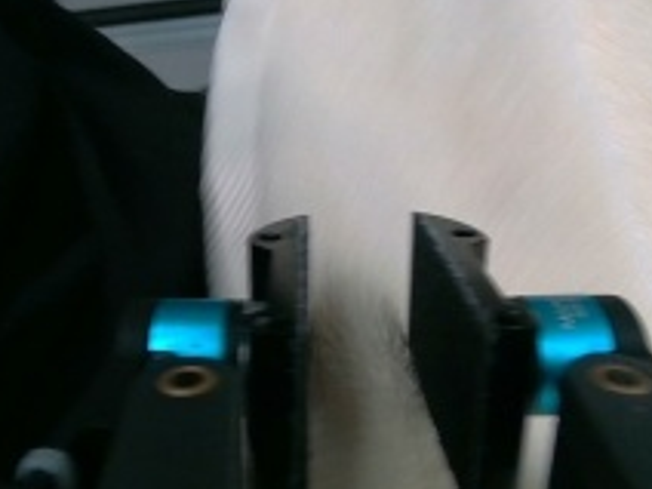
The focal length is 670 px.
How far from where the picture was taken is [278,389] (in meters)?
0.086

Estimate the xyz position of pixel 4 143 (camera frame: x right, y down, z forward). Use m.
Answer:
(-0.124, -0.039, 0.251)

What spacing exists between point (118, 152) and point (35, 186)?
51 mm

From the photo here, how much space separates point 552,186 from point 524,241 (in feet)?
0.076

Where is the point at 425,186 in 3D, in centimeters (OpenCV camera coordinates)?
(3.2, -1.9, 21.6)

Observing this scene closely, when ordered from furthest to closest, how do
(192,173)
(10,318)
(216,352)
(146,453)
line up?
1. (192,173)
2. (10,318)
3. (216,352)
4. (146,453)

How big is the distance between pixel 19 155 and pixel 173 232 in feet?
0.217

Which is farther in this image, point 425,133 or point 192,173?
point 192,173

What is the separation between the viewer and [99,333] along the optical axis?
242mm

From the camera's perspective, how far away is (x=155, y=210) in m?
0.279

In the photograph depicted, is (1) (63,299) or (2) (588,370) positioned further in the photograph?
(1) (63,299)

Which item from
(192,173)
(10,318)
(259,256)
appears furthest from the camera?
(192,173)

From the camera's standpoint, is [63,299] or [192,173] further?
[192,173]

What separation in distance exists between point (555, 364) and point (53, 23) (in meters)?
0.359

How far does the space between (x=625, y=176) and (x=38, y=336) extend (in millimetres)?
206

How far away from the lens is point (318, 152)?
0.742 feet

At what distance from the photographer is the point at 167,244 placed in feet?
0.879

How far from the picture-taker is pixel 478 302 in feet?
0.285

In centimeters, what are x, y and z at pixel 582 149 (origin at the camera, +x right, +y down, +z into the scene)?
(8.2, -3.1, 21.8)

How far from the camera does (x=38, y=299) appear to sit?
0.769 feet

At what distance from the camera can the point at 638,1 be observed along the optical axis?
11.21 inches

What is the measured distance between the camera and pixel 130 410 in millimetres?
65
